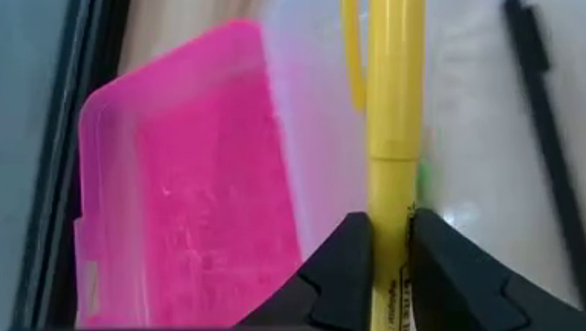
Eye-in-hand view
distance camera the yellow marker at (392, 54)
roughly 9.5 centimeters
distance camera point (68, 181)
roughly 31.0 centimeters
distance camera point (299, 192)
roughly 19.9 centimeters
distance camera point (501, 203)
roughly 18.9 centimeters
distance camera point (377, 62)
roughly 9.7 centimeters
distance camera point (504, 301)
roughly 6.4 centimeters
